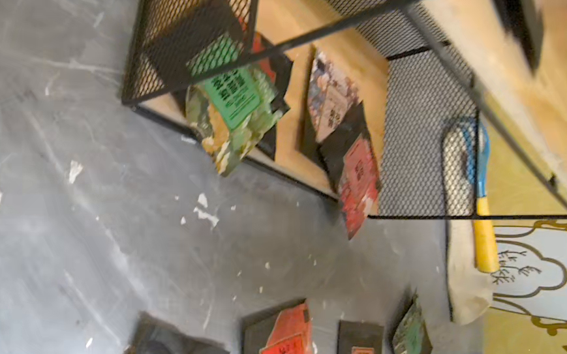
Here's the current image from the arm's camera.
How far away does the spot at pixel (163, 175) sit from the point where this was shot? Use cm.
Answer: 26.4 centimetres.
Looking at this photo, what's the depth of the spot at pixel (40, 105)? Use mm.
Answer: 199 millimetres.
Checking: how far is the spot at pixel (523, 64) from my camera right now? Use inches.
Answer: 8.9 inches.
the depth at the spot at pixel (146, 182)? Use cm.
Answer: 25.2 centimetres.
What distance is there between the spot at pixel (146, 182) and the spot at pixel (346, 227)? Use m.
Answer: 0.204 metres.
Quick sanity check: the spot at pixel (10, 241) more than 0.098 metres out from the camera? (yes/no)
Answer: Yes.
